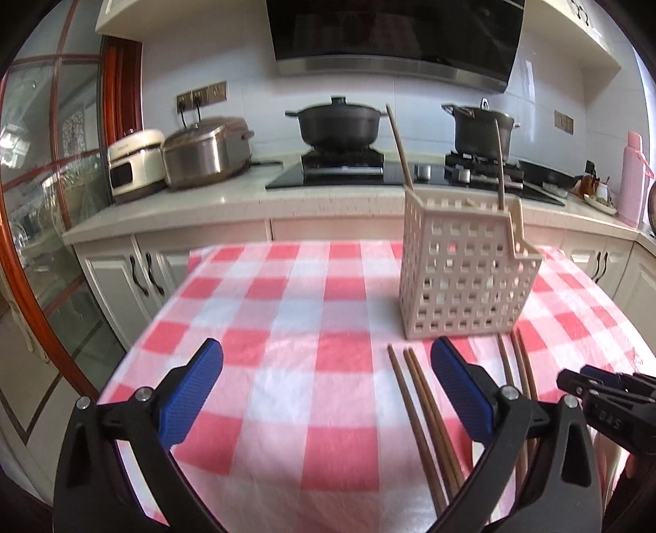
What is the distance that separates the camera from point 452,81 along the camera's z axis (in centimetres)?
68.0

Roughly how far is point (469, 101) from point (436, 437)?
114.5cm

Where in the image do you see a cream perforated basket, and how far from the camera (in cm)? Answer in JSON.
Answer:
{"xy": [464, 279], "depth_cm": 21.0}

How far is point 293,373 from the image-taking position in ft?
0.743

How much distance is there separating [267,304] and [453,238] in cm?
23.7

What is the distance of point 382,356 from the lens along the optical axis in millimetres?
239

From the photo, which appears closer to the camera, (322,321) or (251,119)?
(322,321)

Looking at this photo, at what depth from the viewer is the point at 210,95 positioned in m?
0.790

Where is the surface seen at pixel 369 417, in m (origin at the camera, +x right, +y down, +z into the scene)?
(0.035, 0.121, 0.181)

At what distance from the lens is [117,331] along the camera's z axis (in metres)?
0.709

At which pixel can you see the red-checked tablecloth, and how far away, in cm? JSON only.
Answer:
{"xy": [286, 311], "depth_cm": 31.1}

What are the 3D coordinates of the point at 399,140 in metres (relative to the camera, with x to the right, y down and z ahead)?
(0.077, -0.138, 0.239)

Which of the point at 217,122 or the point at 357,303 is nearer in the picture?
the point at 357,303

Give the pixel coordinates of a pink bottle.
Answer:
(634, 176)

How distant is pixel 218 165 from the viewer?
0.637 metres

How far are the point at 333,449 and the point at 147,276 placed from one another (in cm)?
64.1

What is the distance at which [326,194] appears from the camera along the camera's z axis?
0.433 meters

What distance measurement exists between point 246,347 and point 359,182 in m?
0.404

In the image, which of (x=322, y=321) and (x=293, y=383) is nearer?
(x=293, y=383)

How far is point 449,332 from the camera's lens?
242 millimetres
